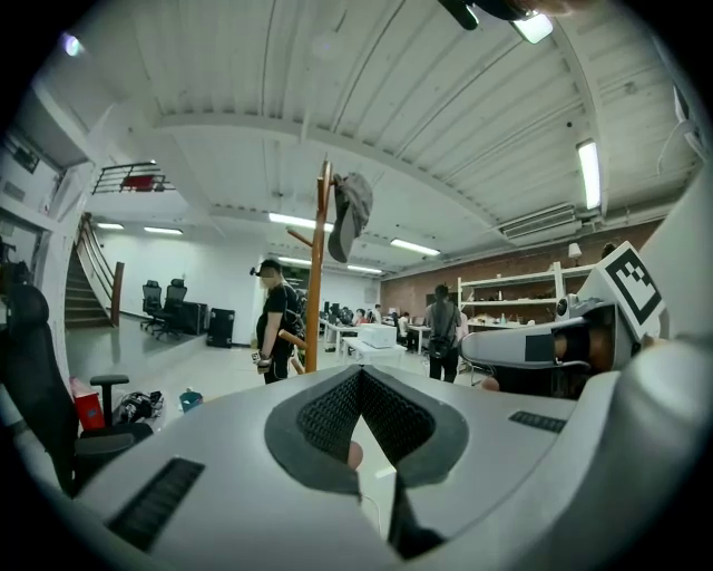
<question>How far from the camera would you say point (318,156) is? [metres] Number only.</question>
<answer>1.634</answer>
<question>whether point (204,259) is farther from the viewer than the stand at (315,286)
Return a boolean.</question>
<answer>true</answer>
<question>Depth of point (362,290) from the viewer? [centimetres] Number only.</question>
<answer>515.2</answer>
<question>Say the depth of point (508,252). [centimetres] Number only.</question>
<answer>295.1</answer>
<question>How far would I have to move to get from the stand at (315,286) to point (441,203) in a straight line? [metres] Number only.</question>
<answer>2.671</answer>
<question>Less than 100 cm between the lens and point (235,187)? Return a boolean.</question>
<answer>false</answer>
